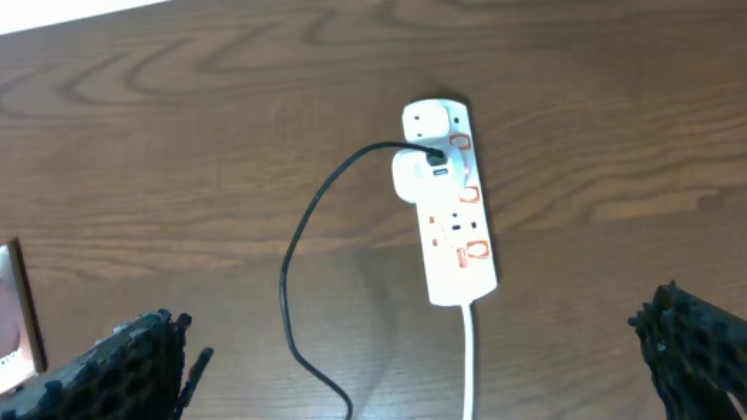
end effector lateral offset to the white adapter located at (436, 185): Right: 3.3 cm
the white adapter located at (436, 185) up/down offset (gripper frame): Down: 12.0 cm
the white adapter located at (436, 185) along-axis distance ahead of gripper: 31.3 cm
